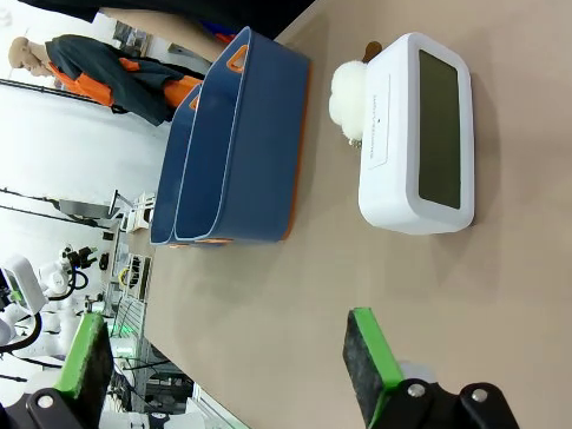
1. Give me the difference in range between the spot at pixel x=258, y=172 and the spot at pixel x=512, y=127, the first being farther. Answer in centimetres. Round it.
Estimated 23 cm.
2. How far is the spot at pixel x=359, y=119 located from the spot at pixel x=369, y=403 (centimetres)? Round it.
30 cm
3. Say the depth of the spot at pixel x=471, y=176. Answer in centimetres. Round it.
It's 28 cm away.
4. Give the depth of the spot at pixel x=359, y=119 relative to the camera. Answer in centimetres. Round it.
The camera is 37 cm from the spot at pixel x=359, y=119.
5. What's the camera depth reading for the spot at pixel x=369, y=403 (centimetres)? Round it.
Around 11 cm.
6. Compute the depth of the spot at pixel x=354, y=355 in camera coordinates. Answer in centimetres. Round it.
It's about 13 cm away.
